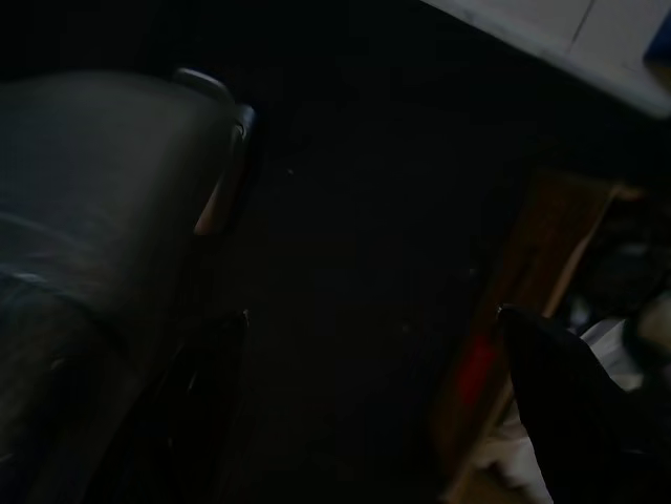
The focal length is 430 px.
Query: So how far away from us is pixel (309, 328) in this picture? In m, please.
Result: 0.558 m
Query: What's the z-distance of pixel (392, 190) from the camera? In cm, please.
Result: 51.4 cm
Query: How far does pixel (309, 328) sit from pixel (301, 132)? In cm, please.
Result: 24.8 cm
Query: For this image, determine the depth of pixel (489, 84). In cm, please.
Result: 49.2 cm
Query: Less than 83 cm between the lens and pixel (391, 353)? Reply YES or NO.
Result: YES
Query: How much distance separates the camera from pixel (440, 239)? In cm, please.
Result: 53.0 cm
